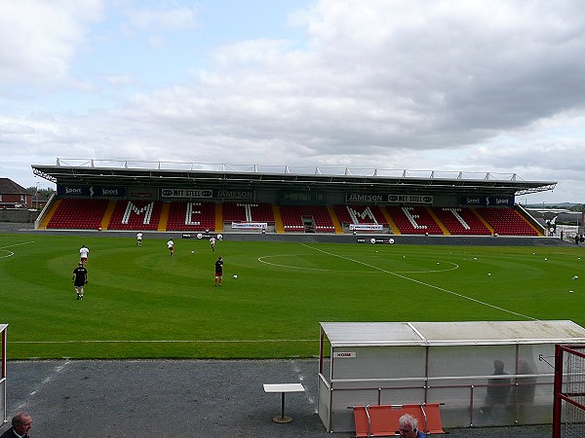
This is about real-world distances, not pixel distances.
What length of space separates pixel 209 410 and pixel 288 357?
14.0 ft

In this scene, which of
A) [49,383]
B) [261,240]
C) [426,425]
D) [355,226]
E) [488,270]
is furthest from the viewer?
[355,226]

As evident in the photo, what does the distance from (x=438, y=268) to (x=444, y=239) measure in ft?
93.2

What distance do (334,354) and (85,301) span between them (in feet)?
50.2

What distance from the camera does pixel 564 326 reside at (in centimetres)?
1202

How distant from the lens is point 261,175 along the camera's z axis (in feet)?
230

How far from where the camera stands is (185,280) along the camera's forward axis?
2895 cm

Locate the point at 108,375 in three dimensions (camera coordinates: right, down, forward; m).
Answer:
(-4.73, 4.03, 13.52)

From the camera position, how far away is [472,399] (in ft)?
36.7

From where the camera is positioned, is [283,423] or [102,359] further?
[102,359]

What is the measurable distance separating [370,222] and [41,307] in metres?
57.6

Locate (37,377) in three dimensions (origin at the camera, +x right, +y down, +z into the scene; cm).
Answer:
(-645, 401, 1330)

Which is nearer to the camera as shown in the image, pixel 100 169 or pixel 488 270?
pixel 488 270

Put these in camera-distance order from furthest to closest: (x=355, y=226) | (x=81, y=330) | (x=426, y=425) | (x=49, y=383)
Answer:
(x=355, y=226) > (x=81, y=330) > (x=49, y=383) > (x=426, y=425)

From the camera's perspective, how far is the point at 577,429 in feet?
35.4

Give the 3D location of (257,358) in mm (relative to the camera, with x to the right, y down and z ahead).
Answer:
(-1007, 4069, 15289)

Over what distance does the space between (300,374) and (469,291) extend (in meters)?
17.1

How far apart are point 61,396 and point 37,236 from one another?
167 ft

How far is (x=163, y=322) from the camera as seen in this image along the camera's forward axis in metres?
19.2

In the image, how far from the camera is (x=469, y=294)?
2745cm

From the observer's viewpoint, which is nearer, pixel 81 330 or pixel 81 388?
pixel 81 388

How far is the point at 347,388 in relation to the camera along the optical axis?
1085cm

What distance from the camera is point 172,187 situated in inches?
2965
